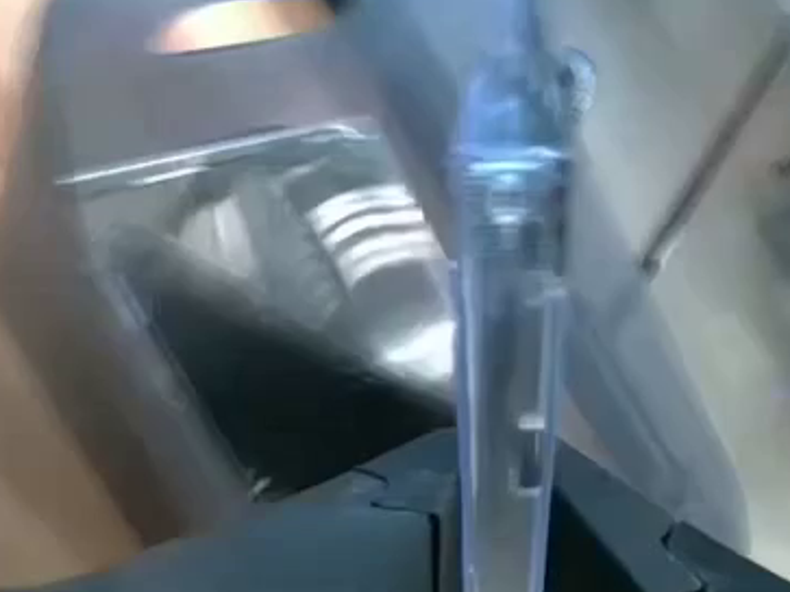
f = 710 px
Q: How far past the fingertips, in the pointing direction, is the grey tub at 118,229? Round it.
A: The gripper's remaining advance to be level with the grey tub at 118,229 is 8cm.
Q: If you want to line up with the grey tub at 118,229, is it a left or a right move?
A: To grasp the grey tub at 118,229, the jaws have to slide left.
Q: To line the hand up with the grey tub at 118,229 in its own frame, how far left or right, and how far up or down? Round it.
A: The alignment correction needed for the grey tub at 118,229 in the gripper's own frame is 9cm left and 2cm up.
